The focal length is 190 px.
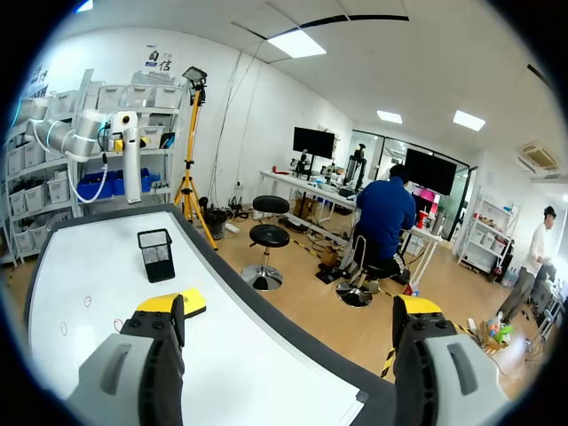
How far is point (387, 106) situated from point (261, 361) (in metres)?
4.460

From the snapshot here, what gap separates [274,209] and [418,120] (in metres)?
4.017

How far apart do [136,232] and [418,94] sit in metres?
3.710

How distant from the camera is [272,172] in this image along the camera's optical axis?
263.8 centimetres

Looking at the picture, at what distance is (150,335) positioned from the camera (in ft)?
0.152

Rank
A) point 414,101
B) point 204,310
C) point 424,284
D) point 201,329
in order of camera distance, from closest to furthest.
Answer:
1. point 201,329
2. point 204,310
3. point 424,284
4. point 414,101

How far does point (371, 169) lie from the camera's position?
537.8cm

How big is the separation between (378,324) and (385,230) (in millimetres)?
796

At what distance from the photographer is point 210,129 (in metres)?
2.303

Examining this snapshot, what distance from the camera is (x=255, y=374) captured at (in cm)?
21.3

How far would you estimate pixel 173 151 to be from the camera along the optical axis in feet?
5.290

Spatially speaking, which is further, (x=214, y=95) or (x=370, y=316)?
(x=214, y=95)

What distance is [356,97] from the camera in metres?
3.237

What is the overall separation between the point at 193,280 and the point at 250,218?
2.525 meters

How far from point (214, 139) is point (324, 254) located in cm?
216.6

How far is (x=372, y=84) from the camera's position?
241.8 centimetres

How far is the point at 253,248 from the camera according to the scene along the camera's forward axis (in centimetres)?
207.4

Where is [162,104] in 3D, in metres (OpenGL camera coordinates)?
(-1.235, 1.111, -1.274)

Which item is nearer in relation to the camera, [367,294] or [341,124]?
[367,294]

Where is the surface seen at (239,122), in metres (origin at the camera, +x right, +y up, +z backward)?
(-0.776, 1.482, -2.601)

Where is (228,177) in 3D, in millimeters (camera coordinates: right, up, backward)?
(-961, 630, -2840)

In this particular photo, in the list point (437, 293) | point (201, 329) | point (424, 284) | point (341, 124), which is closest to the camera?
point (201, 329)

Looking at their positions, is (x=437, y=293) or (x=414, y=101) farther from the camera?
(x=414, y=101)
